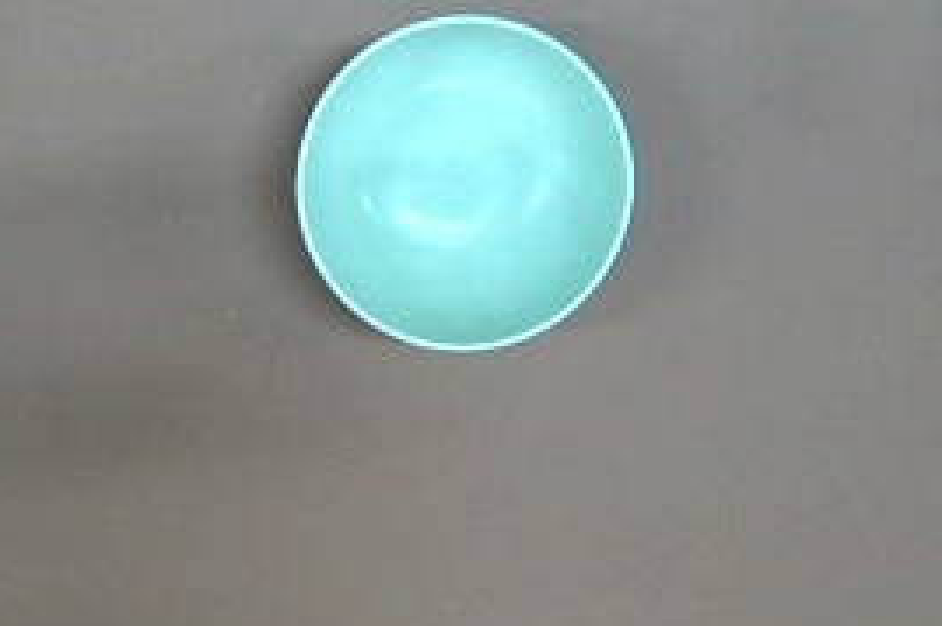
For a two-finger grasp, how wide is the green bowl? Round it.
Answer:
5 inches
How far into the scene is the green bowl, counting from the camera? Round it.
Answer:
23 inches
